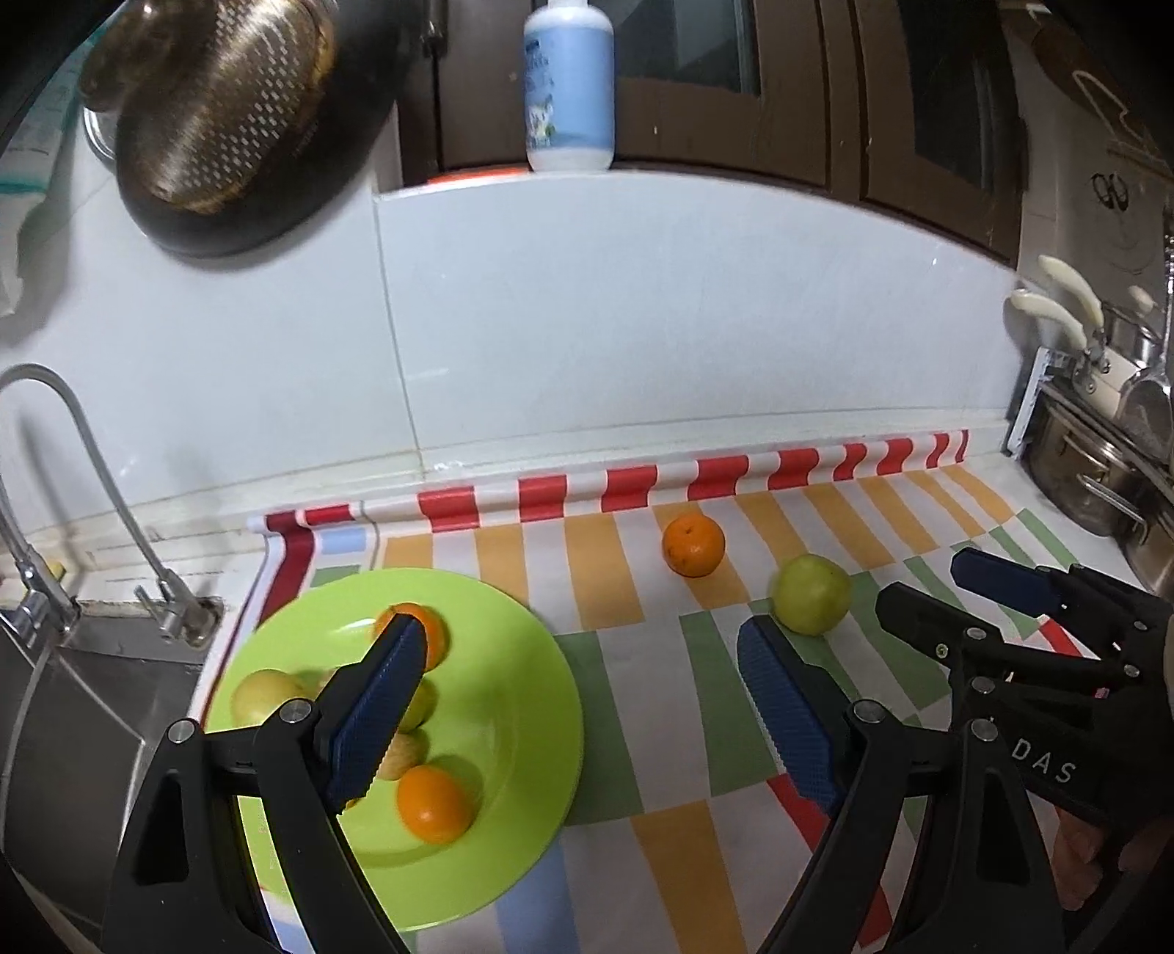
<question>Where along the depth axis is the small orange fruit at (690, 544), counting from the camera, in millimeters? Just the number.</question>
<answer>278</answer>
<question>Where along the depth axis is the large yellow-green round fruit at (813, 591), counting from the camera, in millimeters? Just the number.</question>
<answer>228</answer>
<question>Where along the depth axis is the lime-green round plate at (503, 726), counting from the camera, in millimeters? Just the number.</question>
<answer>204</answer>
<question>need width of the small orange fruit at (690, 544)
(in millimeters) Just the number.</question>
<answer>41</answer>
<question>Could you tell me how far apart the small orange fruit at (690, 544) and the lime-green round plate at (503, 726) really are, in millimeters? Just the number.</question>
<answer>157</answer>
